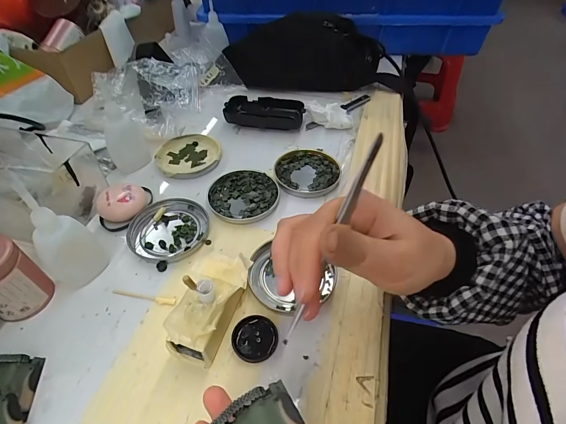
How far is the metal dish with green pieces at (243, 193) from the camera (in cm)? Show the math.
Edges: (207, 195), (279, 195)
Real size ≈ 8.1 cm
Apparent size = 279 - 207 = 72 px
Focal length ≈ 330 px
Depth = focal length * real size / apparent size = 330 * 8.1 / 72 = 37.1 cm
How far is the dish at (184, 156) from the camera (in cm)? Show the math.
Edges: (156, 164), (221, 148)
Real size ≈ 8.6 cm
Apparent size = sqrt((221 - 156)^2 + (164 - 148)^2) = 67 px
Depth = focal length * real size / apparent size = 330 * 8.6 / 67 = 42.4 cm
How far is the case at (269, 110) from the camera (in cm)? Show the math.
Edges: (223, 109), (303, 116)
Real size ≈ 11.4 cm
Apparent size = sqrt((303 - 223)^2 + (116 - 109)^2) = 80 px
Depth = focal length * real size / apparent size = 330 * 11.4 / 80 = 47.0 cm
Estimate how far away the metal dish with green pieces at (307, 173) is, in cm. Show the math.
Edges: (273, 173), (341, 173)
Real size ≈ 8.2 cm
Apparent size = 341 - 273 = 68 px
Depth = focal length * real size / apparent size = 330 * 8.2 / 68 = 39.8 cm
